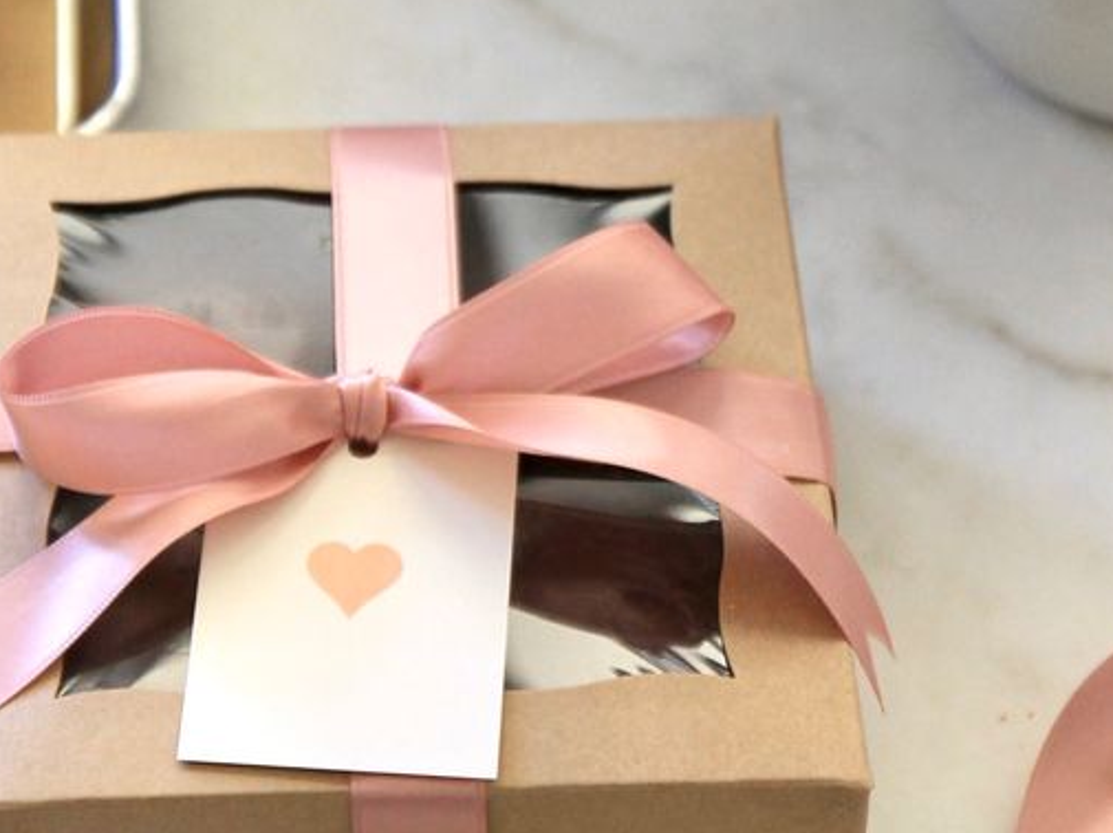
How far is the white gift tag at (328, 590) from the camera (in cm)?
67.5
